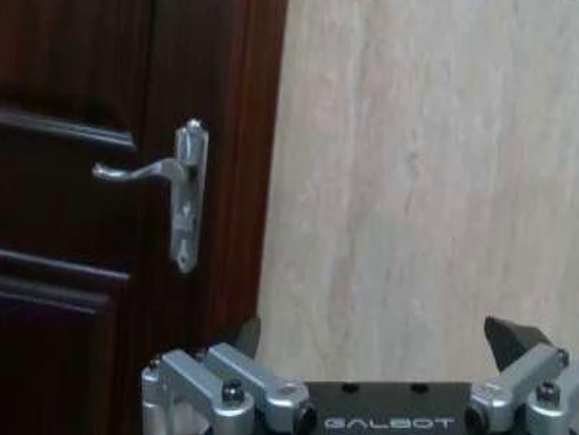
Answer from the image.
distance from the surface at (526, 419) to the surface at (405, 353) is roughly 417 millimeters
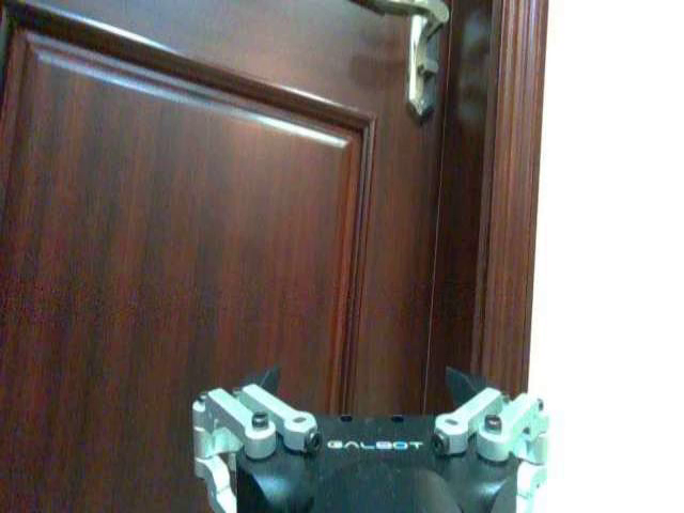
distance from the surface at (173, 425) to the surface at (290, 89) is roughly 361 millimeters
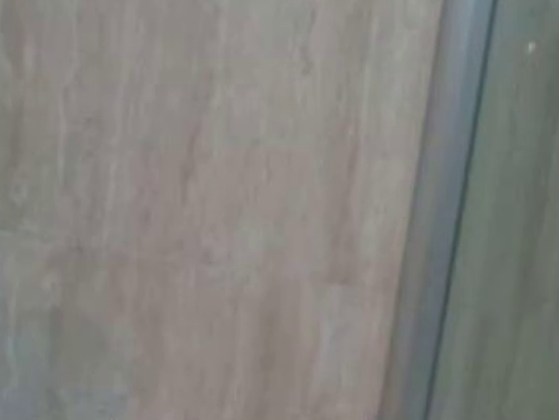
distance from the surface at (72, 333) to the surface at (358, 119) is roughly 336 millimeters
